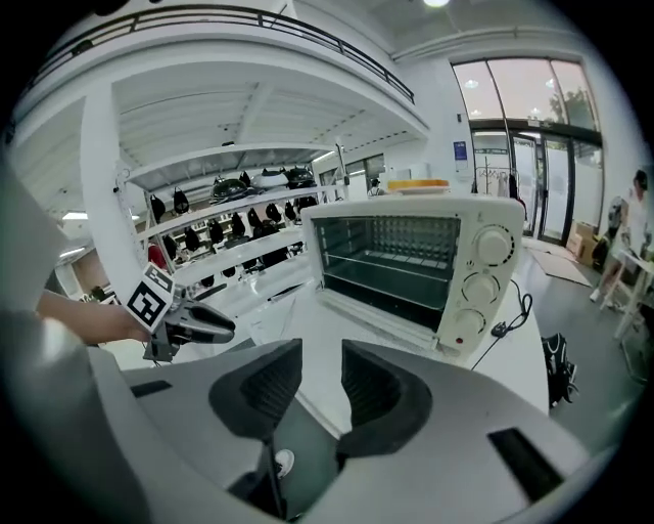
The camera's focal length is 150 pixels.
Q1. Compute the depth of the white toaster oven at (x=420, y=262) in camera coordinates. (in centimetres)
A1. Looks like 40.4 cm.

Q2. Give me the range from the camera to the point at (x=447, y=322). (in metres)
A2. 0.207 m.

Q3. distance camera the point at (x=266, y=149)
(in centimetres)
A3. Maybe 104.3 cm.

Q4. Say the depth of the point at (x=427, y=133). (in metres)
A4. About 2.647 m from the camera.

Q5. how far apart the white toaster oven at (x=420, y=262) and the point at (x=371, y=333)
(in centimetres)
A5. Approximately 24.8 cm.

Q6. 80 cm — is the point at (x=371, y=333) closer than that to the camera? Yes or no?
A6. Yes.

